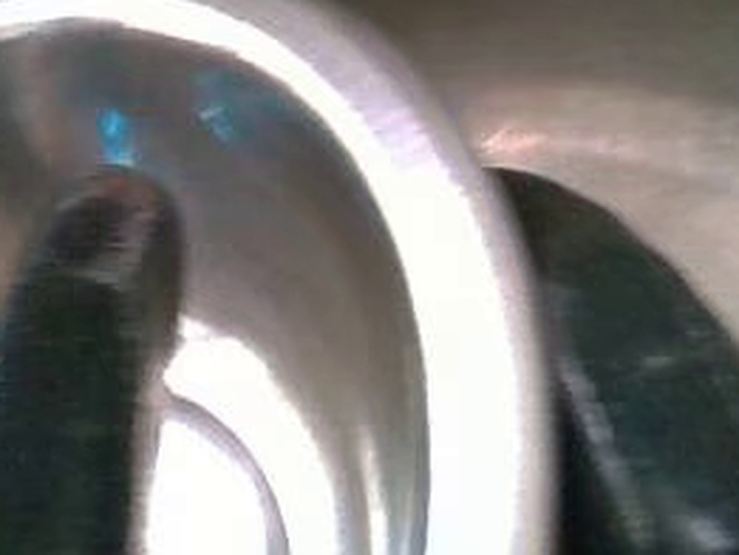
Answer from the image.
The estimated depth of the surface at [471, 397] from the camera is seven centimetres.
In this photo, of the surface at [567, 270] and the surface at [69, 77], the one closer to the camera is the surface at [567, 270].
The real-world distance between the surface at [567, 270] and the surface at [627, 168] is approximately six centimetres.
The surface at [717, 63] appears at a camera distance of thirteen centimetres.
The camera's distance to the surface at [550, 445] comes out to seven centimetres.
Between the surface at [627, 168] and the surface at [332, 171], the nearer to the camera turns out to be the surface at [332, 171].
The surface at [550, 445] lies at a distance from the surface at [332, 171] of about three centimetres.
